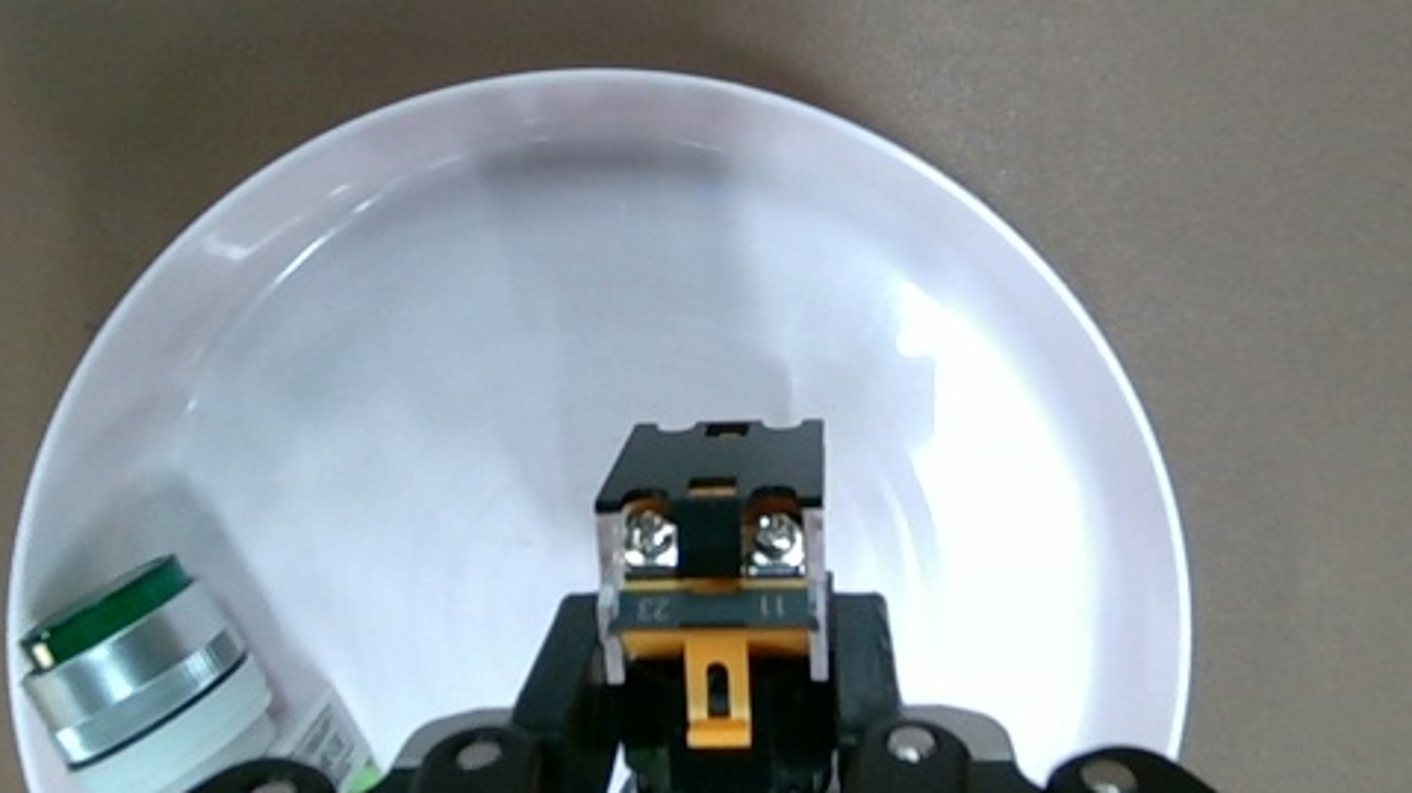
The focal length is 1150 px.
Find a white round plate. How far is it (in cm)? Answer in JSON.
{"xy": [367, 396], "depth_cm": 18.9}
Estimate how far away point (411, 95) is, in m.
0.188
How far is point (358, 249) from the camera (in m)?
0.185
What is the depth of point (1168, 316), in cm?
19.7
